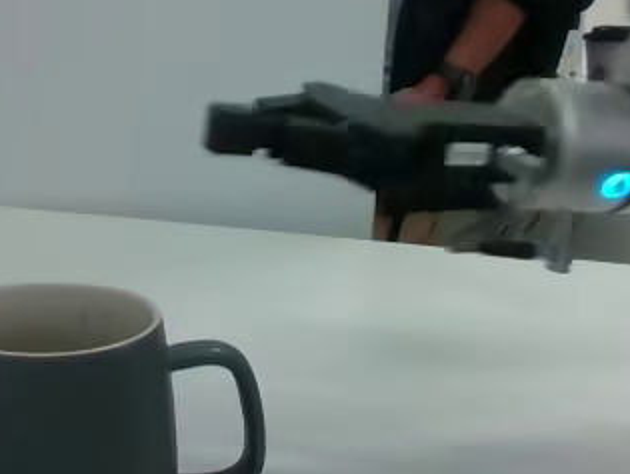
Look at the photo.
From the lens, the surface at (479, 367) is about 651 millimetres away.
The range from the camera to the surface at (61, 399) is 376 millimetres.
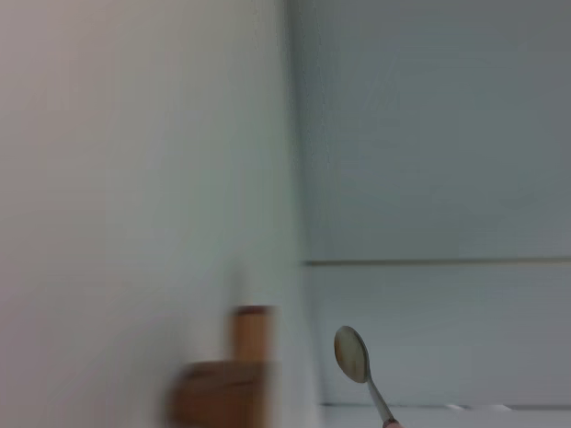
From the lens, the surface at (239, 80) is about 271 millimetres away.
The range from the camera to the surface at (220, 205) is 230 millimetres.
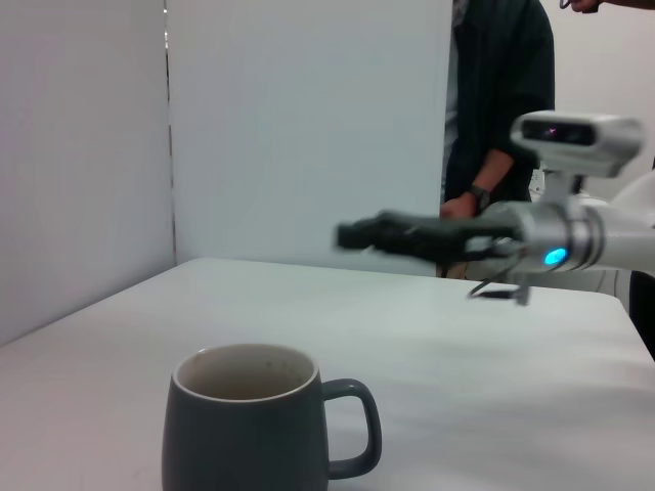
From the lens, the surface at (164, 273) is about 898 millimetres away.
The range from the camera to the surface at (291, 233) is 951 millimetres.
